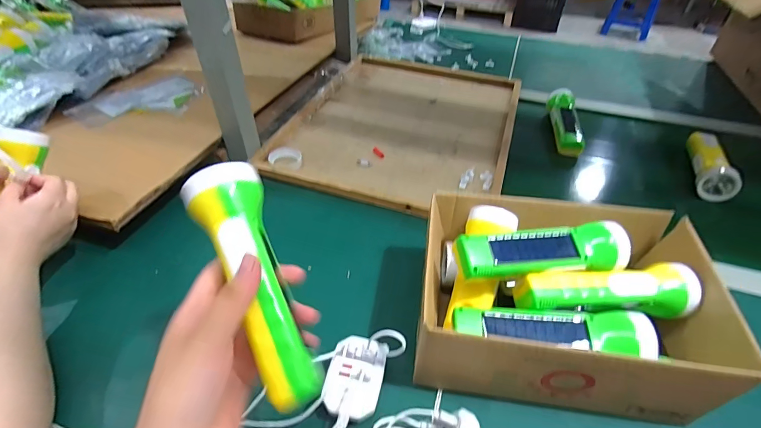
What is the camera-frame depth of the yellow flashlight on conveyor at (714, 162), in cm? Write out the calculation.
Edges: (706, 132), (722, 202)
Real size across the view: about 12.2 cm
Apparent size = sqrt((722 - 706)^2 + (202 - 132)^2) = 72 px
Focal length: about 390 px
Distance = focal length * real size / apparent size = 390 * 12.2 / 72 = 66.1 cm
